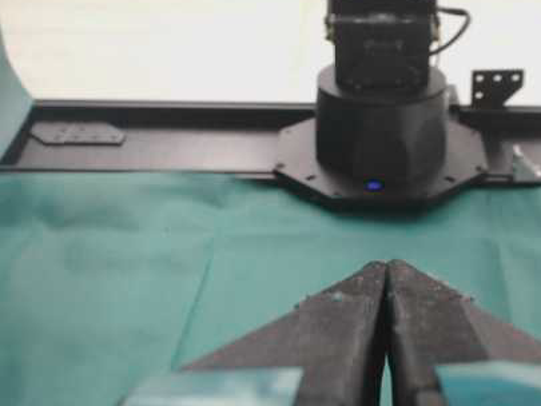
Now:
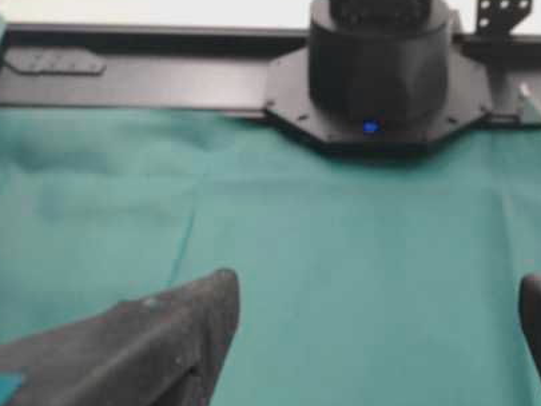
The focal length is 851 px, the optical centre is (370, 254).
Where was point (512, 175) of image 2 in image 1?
[507, 228]
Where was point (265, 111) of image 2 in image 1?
[275, 173]
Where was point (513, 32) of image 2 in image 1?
[506, 104]
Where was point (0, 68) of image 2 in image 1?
[27, 139]
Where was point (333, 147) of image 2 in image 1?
[339, 203]
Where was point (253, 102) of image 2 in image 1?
[264, 165]
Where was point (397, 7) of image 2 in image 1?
[397, 76]
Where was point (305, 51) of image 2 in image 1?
[312, 119]
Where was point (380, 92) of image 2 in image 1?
[382, 153]
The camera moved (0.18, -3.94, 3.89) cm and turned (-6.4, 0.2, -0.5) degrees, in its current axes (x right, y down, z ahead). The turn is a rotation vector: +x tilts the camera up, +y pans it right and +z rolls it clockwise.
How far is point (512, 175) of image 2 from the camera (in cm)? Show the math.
Same point in image 1: (507, 228)
Lens distortion: small
Corrected for the turn = (507, 228) rotated by (6.4, -0.2, 0.5) degrees = (506, 133)
Disparity in y = 133 − 175 = -42 px
Pixels from centre = 133 − 254 = -121 px
Depth = (focal length × move down − pixels from centre × move ahead) ÷ disparity = (851 × (-3.94) − (-121) × 3.89) ÷ (-42) = (-3352.94 − (-470.69)) ÷ (-42) = -2882.25 ÷ (-42) = 68.6 cm
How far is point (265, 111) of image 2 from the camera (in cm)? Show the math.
Same point in image 1: (275, 173)
Lens distortion: small
Corrected for the turn = (275, 173) rotated by (6.4, -0.2, 0.5) degrees = (271, 75)
Disparity in y = 75 − 111 = -36 px
Pixels from centre = 75 − 254 = -179 px
Depth = (focal length × move down − pixels from centre × move ahead) ÷ disparity = (851 × (-3.94) − (-179) × 3.89) ÷ (-36) = (-3352.94 − (-696.31)) ÷ (-36) = -2656.63 ÷ (-36) = 73.8 cm
